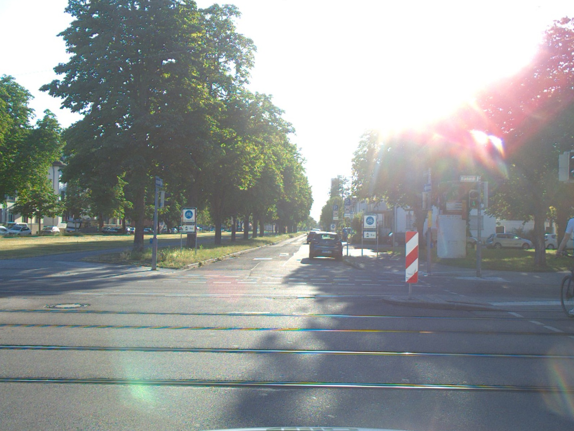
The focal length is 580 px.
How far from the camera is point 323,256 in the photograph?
100 feet

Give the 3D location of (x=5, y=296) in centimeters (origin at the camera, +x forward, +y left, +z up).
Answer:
(1233, 603, -164)

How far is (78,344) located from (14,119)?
57608 mm

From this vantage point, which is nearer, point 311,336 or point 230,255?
point 311,336

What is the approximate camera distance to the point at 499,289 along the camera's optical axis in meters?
15.9

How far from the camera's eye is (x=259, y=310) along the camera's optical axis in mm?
10511

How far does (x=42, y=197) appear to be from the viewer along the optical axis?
187ft

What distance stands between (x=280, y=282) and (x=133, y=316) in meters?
7.37

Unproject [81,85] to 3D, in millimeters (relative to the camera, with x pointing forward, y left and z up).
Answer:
(25485, 9071, 5462)

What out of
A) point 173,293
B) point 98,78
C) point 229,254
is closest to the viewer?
point 173,293

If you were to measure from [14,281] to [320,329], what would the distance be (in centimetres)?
1123

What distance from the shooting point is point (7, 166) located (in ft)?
185

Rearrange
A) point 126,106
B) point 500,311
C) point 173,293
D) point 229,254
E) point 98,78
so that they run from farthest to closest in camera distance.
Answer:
point 229,254, point 98,78, point 126,106, point 173,293, point 500,311

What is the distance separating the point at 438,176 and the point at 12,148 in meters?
46.7

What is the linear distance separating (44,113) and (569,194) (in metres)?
49.2

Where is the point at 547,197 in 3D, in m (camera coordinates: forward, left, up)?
(22.99, -10.30, 0.69)

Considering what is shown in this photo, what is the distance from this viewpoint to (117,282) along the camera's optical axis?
52.5ft

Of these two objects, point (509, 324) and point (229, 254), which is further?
point (229, 254)

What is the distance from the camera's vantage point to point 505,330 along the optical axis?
8677mm

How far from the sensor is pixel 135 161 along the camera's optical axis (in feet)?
78.5

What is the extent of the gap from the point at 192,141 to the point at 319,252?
896cm

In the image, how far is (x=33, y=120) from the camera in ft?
192

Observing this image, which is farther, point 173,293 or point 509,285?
point 509,285
